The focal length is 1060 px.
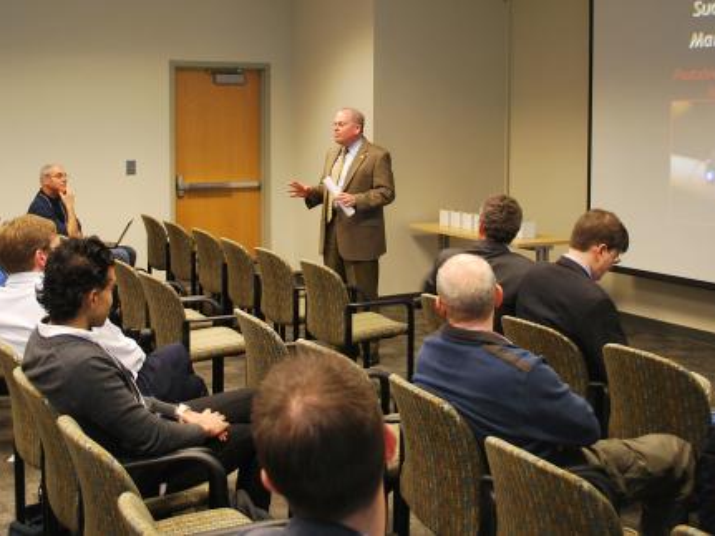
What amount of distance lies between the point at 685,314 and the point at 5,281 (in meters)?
4.72

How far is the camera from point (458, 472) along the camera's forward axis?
9.32 feet

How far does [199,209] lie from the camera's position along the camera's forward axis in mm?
9672

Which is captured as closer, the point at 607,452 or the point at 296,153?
the point at 607,452

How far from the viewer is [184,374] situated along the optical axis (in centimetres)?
380

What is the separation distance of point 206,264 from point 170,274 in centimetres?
91

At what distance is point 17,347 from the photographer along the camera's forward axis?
160 inches

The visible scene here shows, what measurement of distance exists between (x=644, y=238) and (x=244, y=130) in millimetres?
4019

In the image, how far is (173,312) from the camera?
4782 mm

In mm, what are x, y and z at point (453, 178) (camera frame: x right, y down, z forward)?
(808, -752, 8918)

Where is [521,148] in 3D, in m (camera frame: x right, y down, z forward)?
(1.39, -1.01, 8.98)

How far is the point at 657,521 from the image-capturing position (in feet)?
10.6

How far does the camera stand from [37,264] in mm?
4202

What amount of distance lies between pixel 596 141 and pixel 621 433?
14.9ft

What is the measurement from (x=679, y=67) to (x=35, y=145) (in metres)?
5.16

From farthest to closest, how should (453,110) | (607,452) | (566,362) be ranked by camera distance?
(453,110) → (566,362) → (607,452)

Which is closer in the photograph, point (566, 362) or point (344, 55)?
point (566, 362)

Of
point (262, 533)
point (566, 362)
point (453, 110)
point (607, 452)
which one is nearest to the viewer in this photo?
point (262, 533)

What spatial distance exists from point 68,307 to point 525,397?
4.35 feet

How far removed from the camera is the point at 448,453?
9.31 ft

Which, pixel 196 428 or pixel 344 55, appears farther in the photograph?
pixel 344 55

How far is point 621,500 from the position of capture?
123 inches

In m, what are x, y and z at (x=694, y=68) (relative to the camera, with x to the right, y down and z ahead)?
(2.16, -1.27, 6.79)
